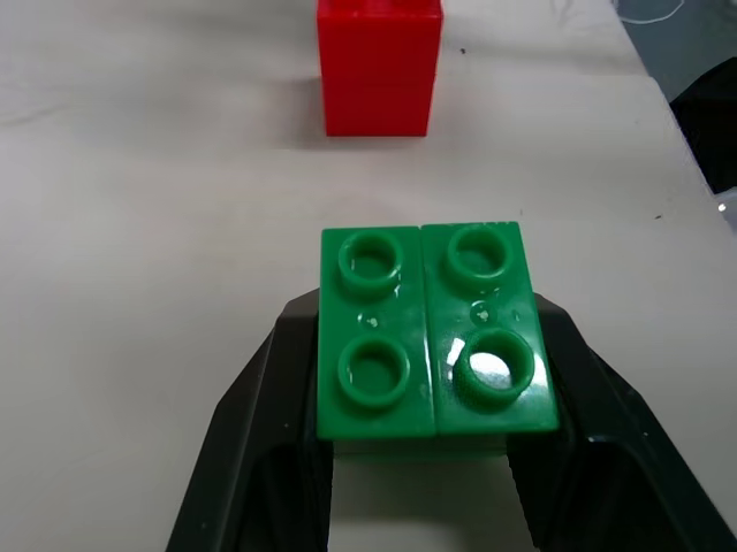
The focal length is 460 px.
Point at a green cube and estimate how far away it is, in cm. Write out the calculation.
Pixel: (374, 388)
Edges: (370, 229), (376, 438)
Apparent span = sqrt((376 - 370)^2 + (438 - 229)^2) = 209 px
Real span ≈ 3.3 cm
Distance from the camera = focal length * real span / apparent span = 460 * 3.3 / 209 = 7.3 cm
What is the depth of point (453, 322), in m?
0.07
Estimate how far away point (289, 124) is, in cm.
14.1
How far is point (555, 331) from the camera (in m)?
0.08
